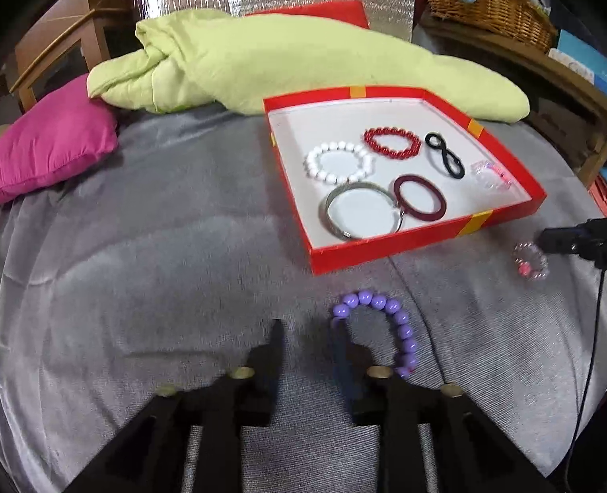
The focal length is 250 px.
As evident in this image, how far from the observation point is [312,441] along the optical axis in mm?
98

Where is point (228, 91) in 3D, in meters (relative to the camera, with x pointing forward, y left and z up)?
(0.279, 0.103, 0.217)

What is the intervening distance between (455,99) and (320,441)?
1.613 feet

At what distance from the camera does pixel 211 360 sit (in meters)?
0.126

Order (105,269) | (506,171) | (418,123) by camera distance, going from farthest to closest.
(418,123)
(506,171)
(105,269)

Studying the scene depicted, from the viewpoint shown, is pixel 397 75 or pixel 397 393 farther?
pixel 397 75

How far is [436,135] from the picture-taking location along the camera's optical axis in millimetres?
220

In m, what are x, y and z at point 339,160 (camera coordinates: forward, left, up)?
(0.231, -0.036, 0.086)

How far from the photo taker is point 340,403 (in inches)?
4.32

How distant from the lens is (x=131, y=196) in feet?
0.801

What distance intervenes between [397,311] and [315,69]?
0.331 meters

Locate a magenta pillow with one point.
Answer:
(49, 138)

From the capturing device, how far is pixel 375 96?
1.024ft

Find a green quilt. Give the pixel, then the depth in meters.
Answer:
[308,58], 0.270 meters

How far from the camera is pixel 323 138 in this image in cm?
25.8

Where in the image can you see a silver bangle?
(359,211)

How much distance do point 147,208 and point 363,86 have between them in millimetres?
331

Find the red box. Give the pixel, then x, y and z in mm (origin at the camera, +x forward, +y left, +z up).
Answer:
[387, 247], at (156, -56, 0)

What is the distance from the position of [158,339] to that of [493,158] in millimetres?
392

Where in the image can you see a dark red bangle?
(419, 197)

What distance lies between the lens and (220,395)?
6.2 cm

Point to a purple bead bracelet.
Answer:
[391, 321]

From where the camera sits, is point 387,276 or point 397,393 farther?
point 387,276
